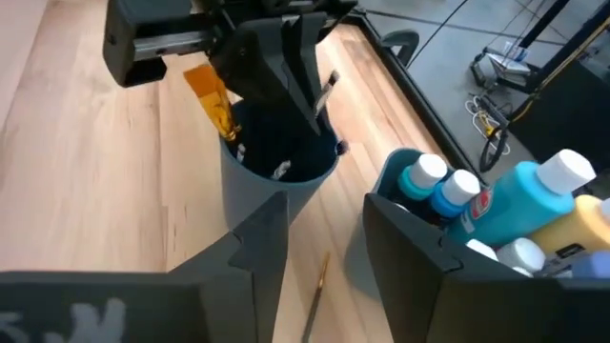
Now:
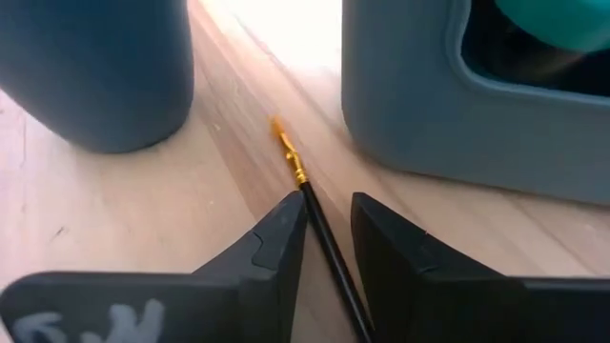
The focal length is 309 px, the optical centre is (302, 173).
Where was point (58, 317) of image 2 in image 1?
on the gripper
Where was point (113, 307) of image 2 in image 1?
on the gripper
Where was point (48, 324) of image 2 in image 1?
on the gripper
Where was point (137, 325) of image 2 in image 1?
on the gripper
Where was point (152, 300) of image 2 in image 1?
on the gripper
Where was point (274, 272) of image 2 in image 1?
on the gripper
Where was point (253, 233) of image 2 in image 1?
on the gripper
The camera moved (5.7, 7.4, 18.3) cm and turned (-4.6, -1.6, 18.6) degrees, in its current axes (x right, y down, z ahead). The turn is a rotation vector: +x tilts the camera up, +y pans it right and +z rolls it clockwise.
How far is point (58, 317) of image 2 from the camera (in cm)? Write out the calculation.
In image 1: it moves with the camera, so can't triangulate
Depth: about 3.5 cm
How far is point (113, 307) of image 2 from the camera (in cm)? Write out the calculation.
In image 1: it moves with the camera, so can't triangulate
Depth: about 3.5 cm
